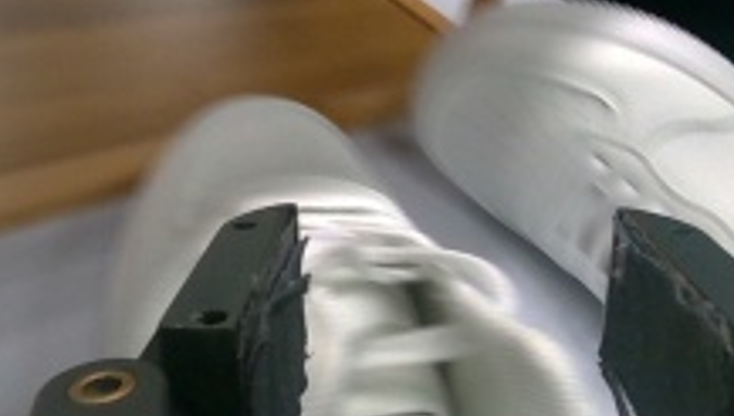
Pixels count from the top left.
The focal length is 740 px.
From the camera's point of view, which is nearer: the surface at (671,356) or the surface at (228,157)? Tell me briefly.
The surface at (671,356), I think.
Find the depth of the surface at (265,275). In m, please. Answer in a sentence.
That's 0.091 m.
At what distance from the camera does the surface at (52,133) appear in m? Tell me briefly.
Looks like 0.315 m.
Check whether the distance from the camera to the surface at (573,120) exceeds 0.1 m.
Yes.
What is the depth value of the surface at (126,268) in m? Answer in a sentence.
That's 0.229 m.
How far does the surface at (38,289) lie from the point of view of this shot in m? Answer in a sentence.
The depth is 0.258 m.
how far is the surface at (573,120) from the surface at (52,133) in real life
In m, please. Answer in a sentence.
It's about 0.213 m.
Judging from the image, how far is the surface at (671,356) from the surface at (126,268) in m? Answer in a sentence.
My estimate is 0.178 m.
